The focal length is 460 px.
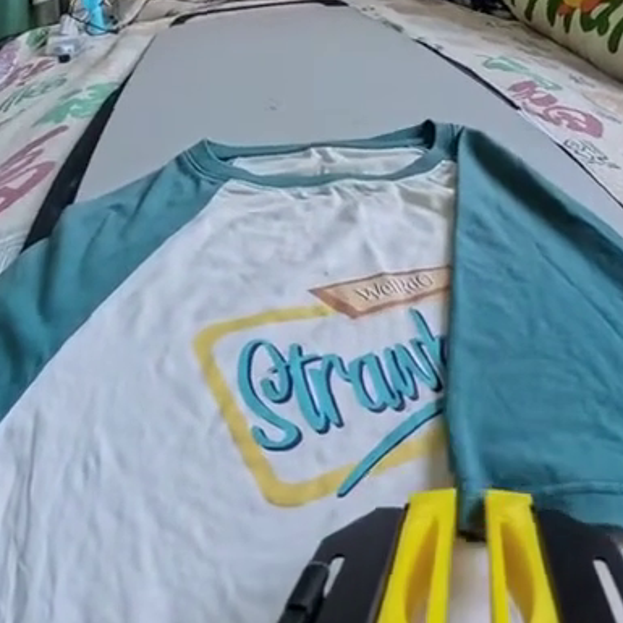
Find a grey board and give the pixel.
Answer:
(288,75)

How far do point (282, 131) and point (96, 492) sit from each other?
41.2 centimetres

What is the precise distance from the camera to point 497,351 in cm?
26.1

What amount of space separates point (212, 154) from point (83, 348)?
239 mm

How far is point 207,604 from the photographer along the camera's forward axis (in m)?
0.17

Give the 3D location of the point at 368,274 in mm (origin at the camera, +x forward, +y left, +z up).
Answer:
(321, -37, 26)

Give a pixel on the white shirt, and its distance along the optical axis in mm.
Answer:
(173, 536), 199 mm

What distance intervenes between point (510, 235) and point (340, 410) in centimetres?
21.4

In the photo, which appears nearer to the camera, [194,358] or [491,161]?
[194,358]

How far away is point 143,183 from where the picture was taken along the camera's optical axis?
0.45 metres

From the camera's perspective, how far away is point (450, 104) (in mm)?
596

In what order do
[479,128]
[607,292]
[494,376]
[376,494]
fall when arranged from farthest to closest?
[479,128], [607,292], [494,376], [376,494]

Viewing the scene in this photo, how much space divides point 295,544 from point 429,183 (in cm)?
33.1

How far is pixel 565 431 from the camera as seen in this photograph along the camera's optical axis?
215 mm

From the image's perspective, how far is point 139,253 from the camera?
0.36 m

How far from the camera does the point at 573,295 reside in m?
0.30

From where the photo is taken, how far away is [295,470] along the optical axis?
0.712 ft

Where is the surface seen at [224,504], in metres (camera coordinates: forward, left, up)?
(0.208, 0.045, -0.086)

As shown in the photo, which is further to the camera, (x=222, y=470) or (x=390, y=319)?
(x=390, y=319)
